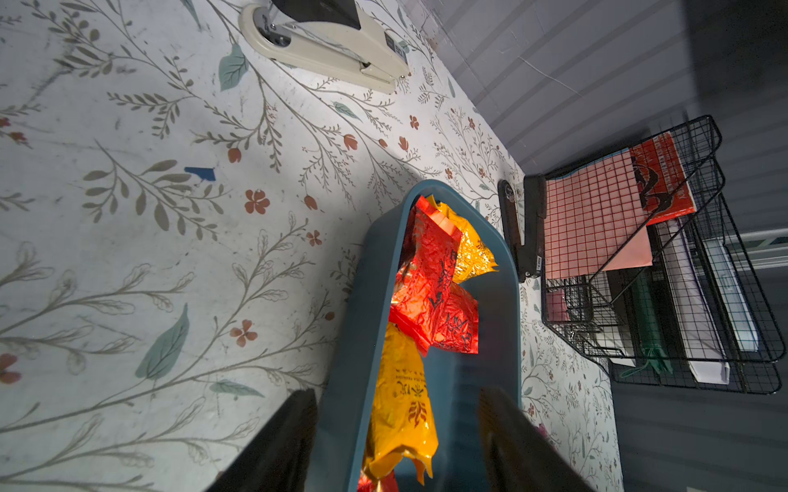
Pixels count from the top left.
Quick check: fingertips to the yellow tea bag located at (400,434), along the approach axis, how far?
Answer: ~27 millimetres
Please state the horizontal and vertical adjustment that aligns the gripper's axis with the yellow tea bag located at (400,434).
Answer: 4 millimetres right and 63 millimetres down
